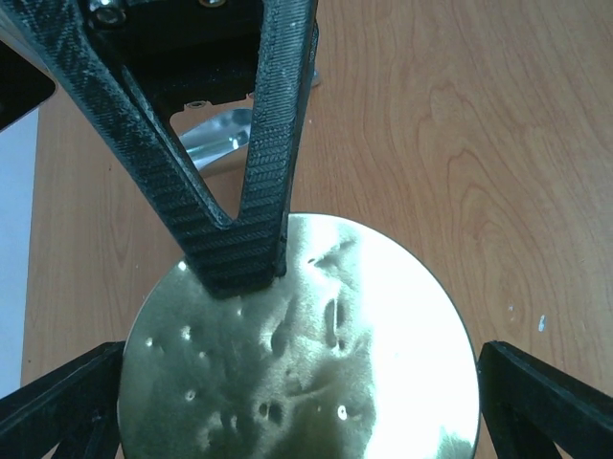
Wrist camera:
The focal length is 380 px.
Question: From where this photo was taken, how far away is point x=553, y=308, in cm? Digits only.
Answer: 23.8

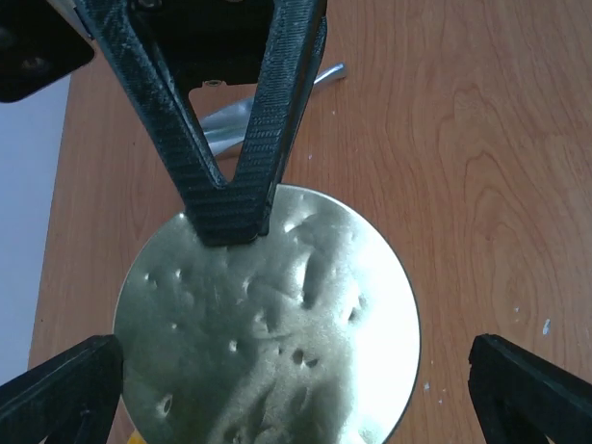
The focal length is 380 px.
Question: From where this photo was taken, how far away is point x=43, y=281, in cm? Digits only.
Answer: 51.5

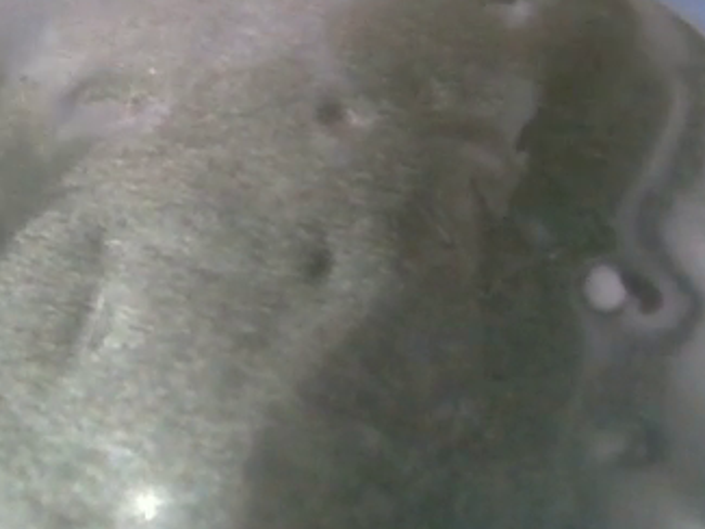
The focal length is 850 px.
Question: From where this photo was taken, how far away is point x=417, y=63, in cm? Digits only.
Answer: 7.9

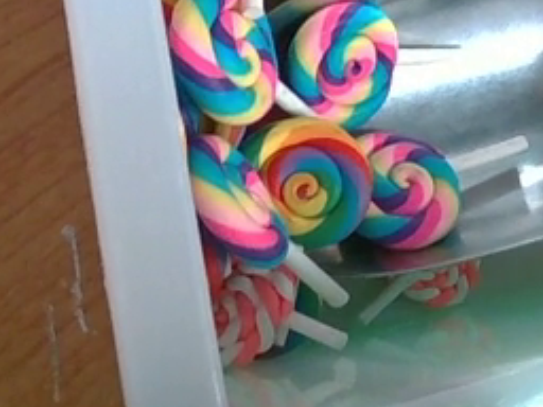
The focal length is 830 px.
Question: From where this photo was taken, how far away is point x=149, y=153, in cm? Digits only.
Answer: 8.8

